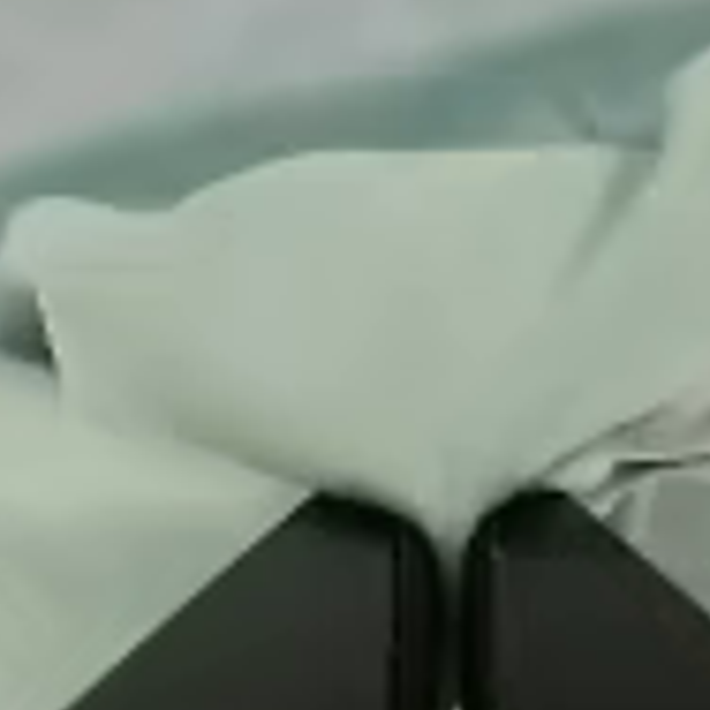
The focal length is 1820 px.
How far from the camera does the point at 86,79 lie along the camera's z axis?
284 mm

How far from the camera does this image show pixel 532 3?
1.052 ft

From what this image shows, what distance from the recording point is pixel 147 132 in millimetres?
290

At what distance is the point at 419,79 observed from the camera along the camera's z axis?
313 mm

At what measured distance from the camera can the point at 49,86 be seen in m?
0.281

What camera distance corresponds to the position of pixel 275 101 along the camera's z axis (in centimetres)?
30.0
